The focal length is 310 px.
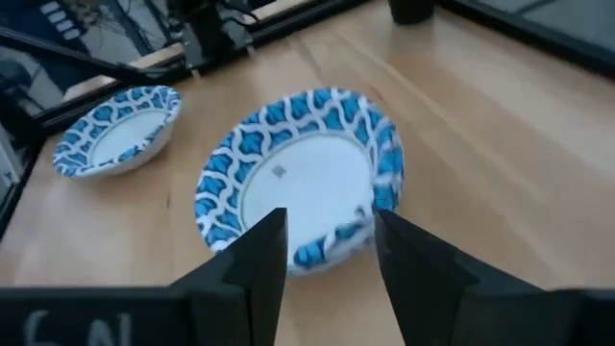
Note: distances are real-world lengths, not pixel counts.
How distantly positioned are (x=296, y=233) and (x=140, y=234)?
193 mm

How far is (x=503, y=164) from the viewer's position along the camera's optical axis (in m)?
0.284

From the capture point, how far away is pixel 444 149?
1.027 feet

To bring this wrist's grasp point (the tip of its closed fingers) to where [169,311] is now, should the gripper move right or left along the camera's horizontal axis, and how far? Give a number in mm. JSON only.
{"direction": "left", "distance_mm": 25}

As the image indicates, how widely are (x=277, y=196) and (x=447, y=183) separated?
0.531 ft

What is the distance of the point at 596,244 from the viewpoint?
221 millimetres

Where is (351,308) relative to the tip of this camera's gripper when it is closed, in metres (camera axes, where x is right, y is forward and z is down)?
(0.025, 0.127, 0.085)

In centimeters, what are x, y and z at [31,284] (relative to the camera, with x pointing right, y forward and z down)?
(-30.2, 33.8, 12.4)

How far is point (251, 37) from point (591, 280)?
0.571m

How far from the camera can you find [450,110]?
0.347 metres

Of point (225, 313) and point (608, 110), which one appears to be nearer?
point (225, 313)

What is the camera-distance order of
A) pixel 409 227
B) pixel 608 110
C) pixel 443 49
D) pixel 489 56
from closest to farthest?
pixel 409 227, pixel 608 110, pixel 489 56, pixel 443 49

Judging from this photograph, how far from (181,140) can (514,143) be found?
1.350ft

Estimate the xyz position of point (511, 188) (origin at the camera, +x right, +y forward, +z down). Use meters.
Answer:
(0.180, 0.266, 0.014)

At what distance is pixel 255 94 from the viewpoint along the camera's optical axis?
478 mm

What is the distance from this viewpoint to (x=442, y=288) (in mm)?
66

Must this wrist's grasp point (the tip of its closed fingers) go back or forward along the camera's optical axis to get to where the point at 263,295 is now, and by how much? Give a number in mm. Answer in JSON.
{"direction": "back", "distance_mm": 42}

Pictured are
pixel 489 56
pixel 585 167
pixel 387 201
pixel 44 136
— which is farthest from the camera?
pixel 44 136

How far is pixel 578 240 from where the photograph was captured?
0.741ft

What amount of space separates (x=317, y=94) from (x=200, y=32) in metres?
0.345

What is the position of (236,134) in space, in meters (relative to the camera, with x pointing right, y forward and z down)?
(-0.070, 0.321, -0.041)

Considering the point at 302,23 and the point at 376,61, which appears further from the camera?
the point at 302,23

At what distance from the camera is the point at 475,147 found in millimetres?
305

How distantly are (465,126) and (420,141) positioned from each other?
50mm

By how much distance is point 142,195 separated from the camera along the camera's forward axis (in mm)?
389

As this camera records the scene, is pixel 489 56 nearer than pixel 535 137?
No

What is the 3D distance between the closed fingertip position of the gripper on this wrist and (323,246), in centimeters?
10.0
